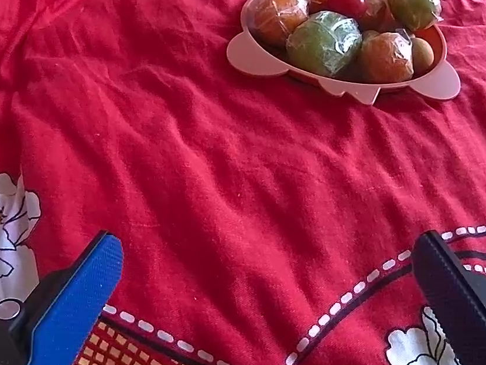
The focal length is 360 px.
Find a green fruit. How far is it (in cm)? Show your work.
Pixel: (322, 44)
Edges: (293, 31), (356, 54)
Apparent size = √((356 − 293)² + (54 − 31)²) = 67 px
Actual size ≈ 4.4 cm
Depth = focal length × actual size ÷ apparent size = 360 × 4.4 ÷ 67 = 23.6 cm
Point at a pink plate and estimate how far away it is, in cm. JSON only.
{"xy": [244, 53], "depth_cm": 22.7}
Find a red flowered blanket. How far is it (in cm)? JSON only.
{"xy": [267, 347], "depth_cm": 12.9}
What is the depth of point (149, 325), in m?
0.13
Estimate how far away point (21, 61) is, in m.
0.24
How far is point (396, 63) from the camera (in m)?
0.21
